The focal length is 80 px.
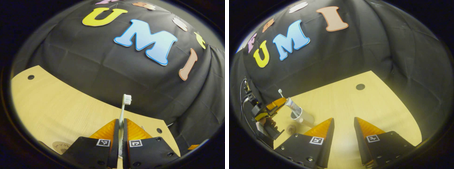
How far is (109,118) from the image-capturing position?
1.037 feet

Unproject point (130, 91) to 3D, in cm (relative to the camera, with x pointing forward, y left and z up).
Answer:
(52.2, -13.1, -5.7)

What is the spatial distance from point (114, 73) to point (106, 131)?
0.446 metres

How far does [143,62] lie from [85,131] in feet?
1.748

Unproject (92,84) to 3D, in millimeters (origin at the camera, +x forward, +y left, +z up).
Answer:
(540, 154, 1)

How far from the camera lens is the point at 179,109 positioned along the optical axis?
48.5 cm

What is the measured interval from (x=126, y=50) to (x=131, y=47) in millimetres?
47

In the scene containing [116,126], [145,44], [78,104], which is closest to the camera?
[116,126]

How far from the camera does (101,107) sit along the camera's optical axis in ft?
1.214

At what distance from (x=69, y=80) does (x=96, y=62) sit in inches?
10.71

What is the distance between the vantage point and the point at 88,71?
51.0 centimetres

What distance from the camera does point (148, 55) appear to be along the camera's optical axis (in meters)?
0.431

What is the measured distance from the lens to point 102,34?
42.0 cm

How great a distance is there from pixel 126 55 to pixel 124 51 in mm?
32

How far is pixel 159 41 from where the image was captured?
0.370 m

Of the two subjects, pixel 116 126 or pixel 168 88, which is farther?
pixel 168 88

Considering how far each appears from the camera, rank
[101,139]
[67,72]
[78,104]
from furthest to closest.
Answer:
[67,72] > [78,104] > [101,139]

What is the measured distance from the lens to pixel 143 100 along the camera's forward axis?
1.738ft

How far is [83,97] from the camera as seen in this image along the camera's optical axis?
0.373 m

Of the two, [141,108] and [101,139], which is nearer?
[101,139]

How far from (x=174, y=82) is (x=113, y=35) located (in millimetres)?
620

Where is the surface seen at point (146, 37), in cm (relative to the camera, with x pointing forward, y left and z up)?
(38.9, -22.6, 39.1)

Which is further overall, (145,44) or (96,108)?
(145,44)
